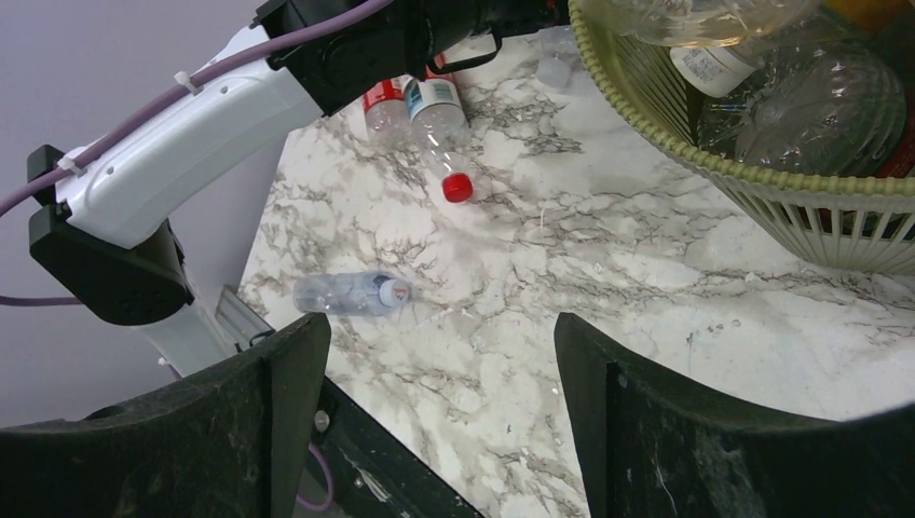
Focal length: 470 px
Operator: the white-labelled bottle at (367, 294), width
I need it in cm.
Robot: 5.5 centimeters
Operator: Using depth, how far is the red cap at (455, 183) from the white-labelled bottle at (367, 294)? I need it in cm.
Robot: 17.5 centimeters
